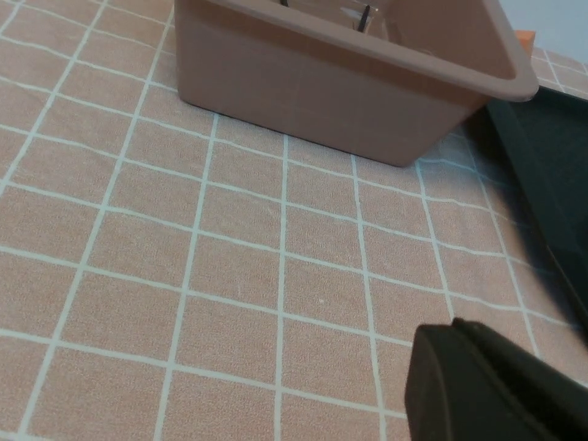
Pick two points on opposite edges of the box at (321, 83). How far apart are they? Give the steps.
Real span ≈ 20.8 cm
Edge pixels: (177, 83), (538, 83)
Span in pixels = 538 − 177 = 361 px
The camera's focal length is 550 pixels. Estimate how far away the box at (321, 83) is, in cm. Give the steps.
Distance = focal length × real span ÷ span in pixels = 550 × 20.8 ÷ 361 = 31.7 cm
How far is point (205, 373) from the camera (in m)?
0.233
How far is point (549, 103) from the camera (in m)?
0.505
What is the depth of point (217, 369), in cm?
23.6
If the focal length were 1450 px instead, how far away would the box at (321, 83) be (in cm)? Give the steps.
Distance = focal length × real span ÷ span in pixels = 1450 × 20.8 ÷ 361 = 83.5 cm
